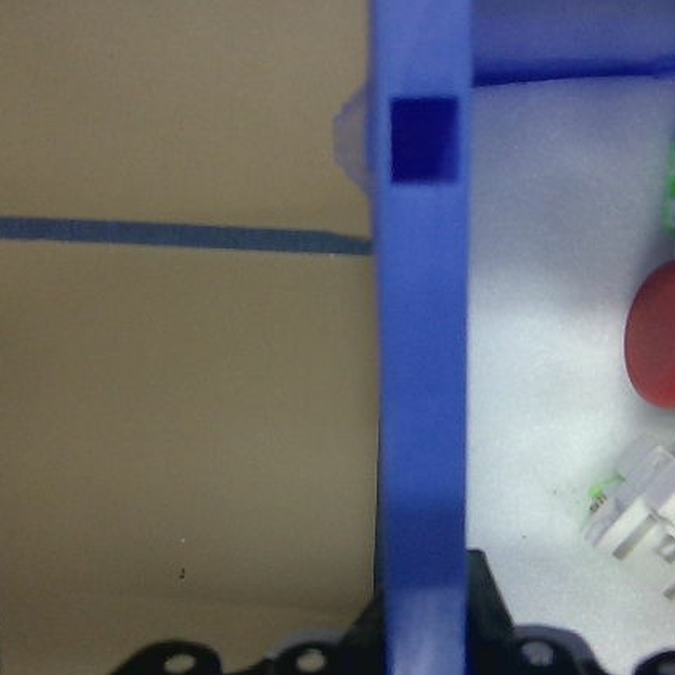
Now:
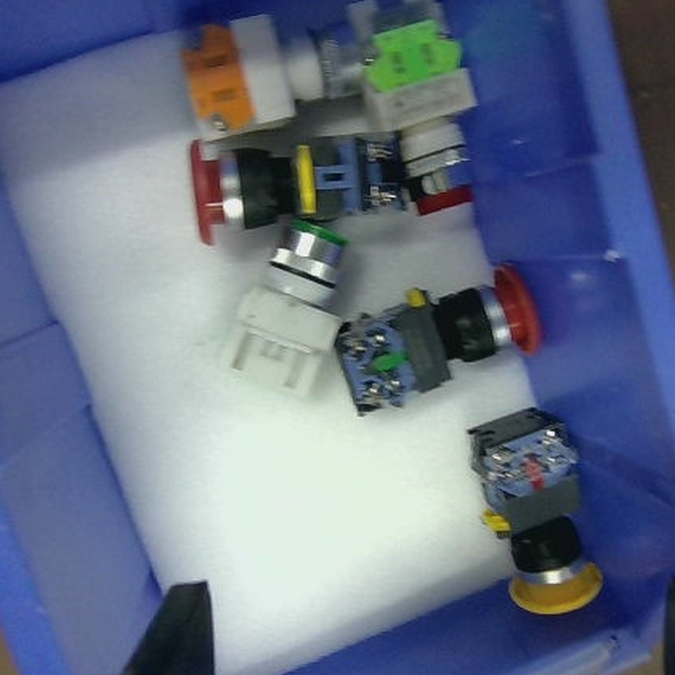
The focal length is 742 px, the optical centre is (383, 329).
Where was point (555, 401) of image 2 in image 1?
out of view
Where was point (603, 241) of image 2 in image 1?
out of view
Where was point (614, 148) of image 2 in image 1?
out of view
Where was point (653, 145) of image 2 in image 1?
out of view
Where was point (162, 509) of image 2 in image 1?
out of view
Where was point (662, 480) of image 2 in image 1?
out of view
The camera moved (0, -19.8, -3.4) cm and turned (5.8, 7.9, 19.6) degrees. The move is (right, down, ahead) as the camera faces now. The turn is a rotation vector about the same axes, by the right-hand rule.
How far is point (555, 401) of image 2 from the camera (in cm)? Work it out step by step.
In image 1: out of view, so can't triangulate
Depth ≈ 32.3 cm
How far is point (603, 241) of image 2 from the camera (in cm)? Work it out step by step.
In image 1: out of view, so can't triangulate
Depth ≈ 23.1 cm
